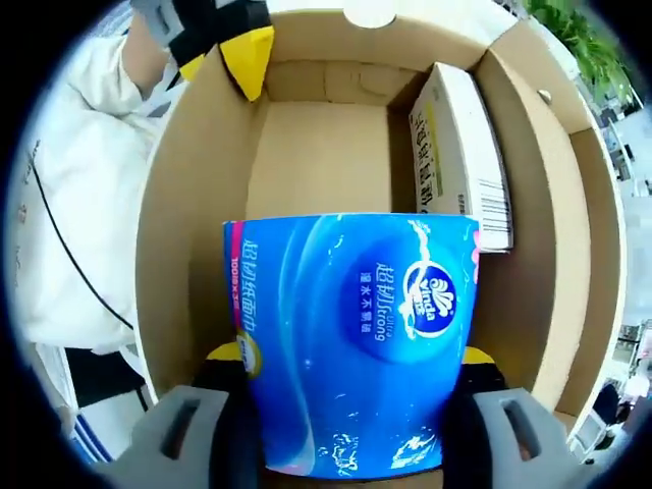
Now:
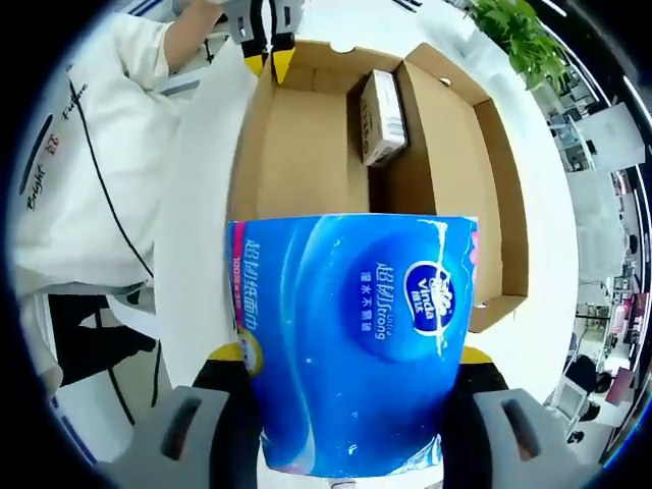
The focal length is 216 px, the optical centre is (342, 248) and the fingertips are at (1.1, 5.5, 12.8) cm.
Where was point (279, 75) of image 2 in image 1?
[246, 81]
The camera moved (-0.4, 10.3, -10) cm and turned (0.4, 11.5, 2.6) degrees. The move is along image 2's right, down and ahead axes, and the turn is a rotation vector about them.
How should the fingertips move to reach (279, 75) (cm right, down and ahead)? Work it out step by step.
Same point in image 1: (246, 81)
Lens distortion: large, but it mostly cancels out here
Corrected for the turn = (246, 81) rotated by (-0.4, -11.5, -2.6) degrees = (180, 69)
Parallax in x = 180 − 279 = -99 px
Pixels from centre = 180 − 342 = -162 px
Depth = (focal length × move right − pixels from centre × move ahead) / parallax = (216 × (-0.4) − (-162) × (-10)) / (-99) = (-86.4 − 1620) / (-99) = -1706.4 / (-99) = 17.2 cm
Right of the camera ≈ -7.0 cm
Down from the camera ≈ -18.9 cm
From the fingertips = (right, down, depth) − fingertips = (-7.0, -18.9, 17.2) − (1.1, 5.5, 12.8) = (-8.1, -24.4, 4.4) cm
Between the fingers? no
